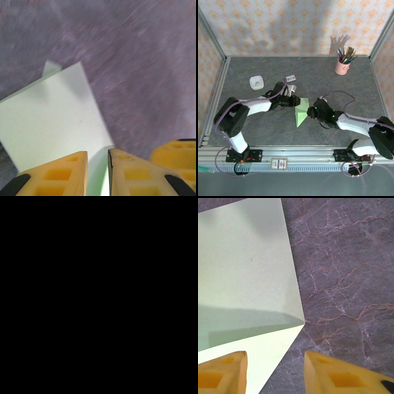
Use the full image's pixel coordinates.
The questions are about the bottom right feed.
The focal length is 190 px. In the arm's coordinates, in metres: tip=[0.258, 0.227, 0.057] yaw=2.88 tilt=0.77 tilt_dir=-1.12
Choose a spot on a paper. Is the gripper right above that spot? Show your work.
Paper: at (234, 265)
Where the gripper would land: (310, 345)
Offset right in the image ≈ -0.059 m
Offset up in the image ≈ 0.060 m
Image right, in the arm's axes = (cos(yaw), sin(yaw)) = (cos(2.88), sin(2.88)) = (-0.966, 0.259)
Image up, in the arm's axes = (-sin(yaw), cos(yaw)) = (-0.259, -0.966)
Move = offset right · image right + offset up · image up = -0.059 · (-0.966, 0.259) + 0.060 · (-0.259, -0.966) = (0.041, -0.073) m
New position = tip + move = (0.258, 0.227) + (0.041, -0.073) = (0.299, 0.154) m
Length of the move = √(0.041² + (-0.073)²) = 0.084 m
Lined up (within 0.02 m)? 0.084 ≥ 0.02, so no
